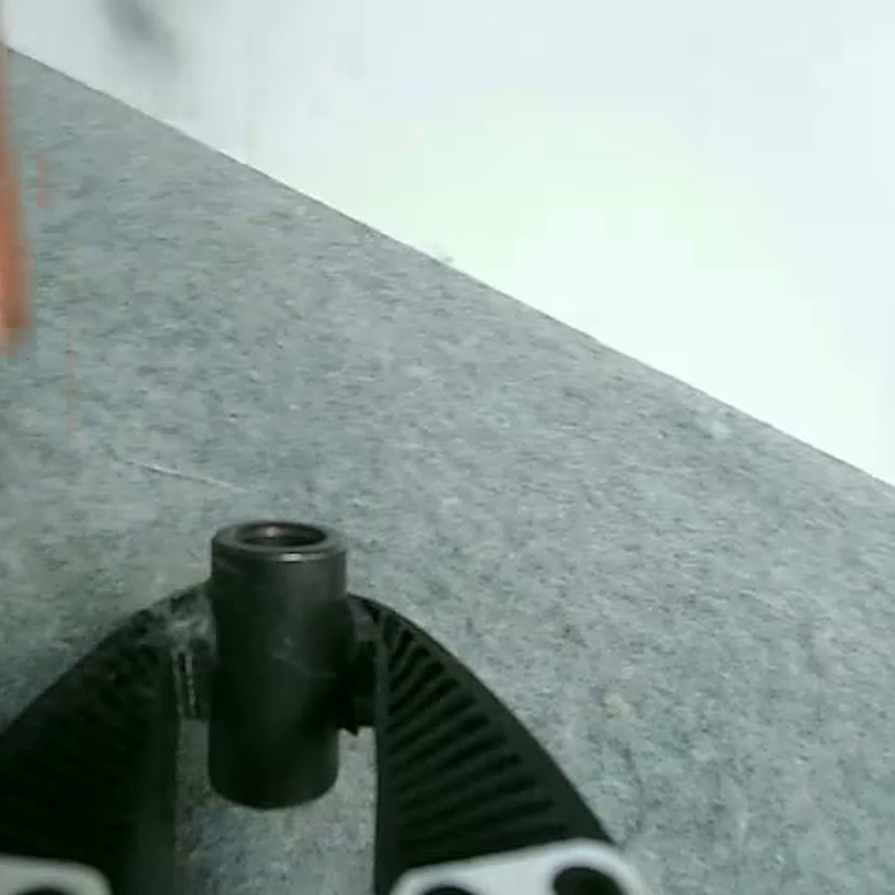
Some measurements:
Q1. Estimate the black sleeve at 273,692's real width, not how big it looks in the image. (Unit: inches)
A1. Something like 0.8 inches.

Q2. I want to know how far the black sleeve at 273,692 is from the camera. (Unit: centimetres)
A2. The black sleeve at 273,692 sits about 11.2 centimetres away.

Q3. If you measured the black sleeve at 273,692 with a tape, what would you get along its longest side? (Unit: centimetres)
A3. Best guess, 3.9 centimetres.

